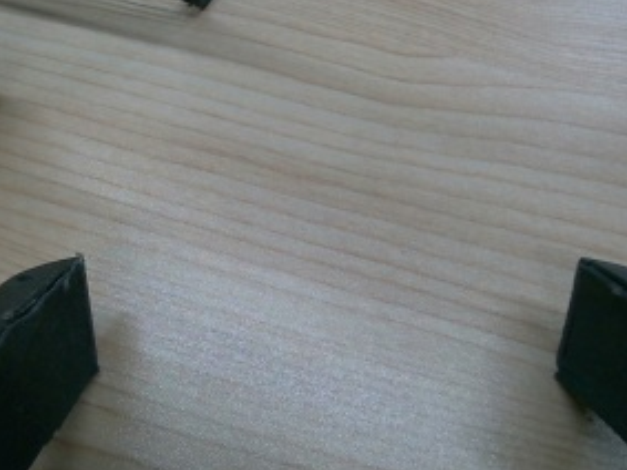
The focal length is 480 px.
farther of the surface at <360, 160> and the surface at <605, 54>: The surface at <605, 54>.
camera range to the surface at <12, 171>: 11 cm.
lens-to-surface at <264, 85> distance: 13 cm.
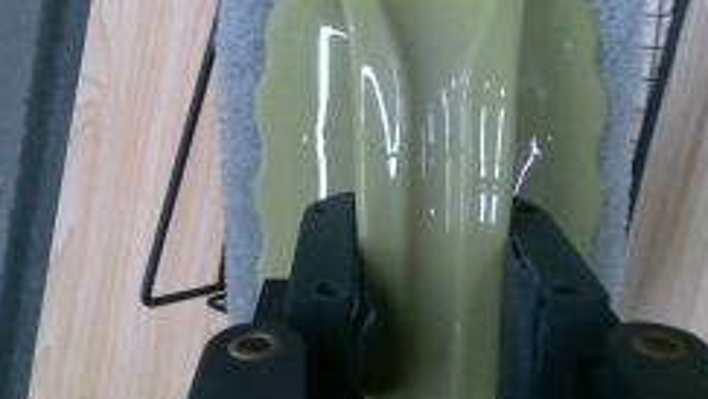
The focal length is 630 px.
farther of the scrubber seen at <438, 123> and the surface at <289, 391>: The scrubber seen at <438, 123>.
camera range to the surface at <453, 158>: 9 cm.
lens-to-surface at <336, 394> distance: 8 cm.
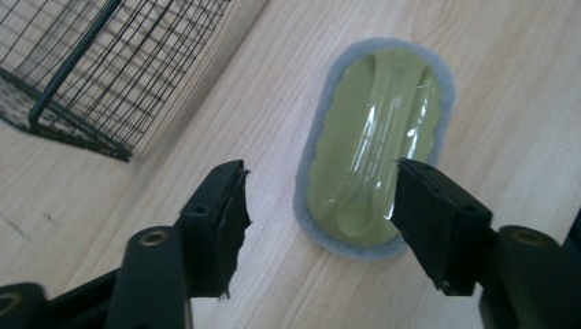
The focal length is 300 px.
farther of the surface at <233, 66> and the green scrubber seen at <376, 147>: The surface at <233, 66>.
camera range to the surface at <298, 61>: 21 cm.
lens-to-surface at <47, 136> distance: 15 cm.
